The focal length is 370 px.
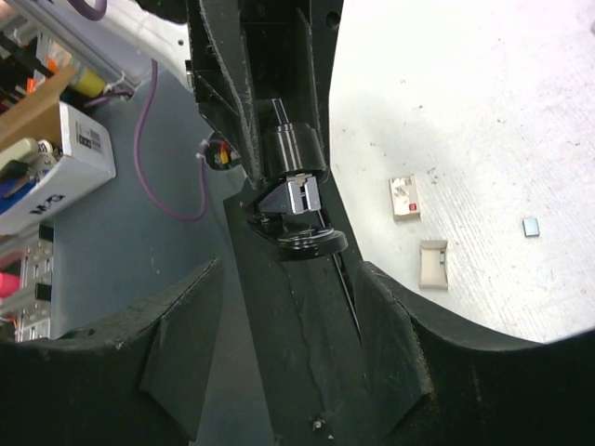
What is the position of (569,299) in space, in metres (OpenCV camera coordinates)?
(0.268, 0.076, 0.353)

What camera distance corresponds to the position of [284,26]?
8.00 inches

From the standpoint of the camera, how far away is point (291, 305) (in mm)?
464

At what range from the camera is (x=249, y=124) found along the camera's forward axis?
0.582ft

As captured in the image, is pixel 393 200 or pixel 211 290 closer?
pixel 211 290

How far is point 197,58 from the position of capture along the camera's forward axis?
20.1 cm

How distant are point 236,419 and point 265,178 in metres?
0.38

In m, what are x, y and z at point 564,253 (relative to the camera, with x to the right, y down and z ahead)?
(0.274, 0.032, 0.368)

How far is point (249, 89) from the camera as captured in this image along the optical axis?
17.6 cm

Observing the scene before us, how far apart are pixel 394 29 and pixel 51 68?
0.70 m

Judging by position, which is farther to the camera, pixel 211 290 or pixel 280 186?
pixel 280 186

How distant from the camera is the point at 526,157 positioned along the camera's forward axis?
414mm

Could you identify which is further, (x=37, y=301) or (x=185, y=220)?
(x=37, y=301)

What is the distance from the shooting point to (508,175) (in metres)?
0.41

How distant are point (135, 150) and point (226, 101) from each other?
21.91 inches

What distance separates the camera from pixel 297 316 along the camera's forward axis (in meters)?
0.46

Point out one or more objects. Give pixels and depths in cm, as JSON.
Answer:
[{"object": "tiny grey square", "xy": [532, 226], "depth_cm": 38.4}, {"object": "black strip", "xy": [297, 354], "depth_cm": 44.0}]

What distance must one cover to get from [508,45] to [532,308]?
0.33 metres
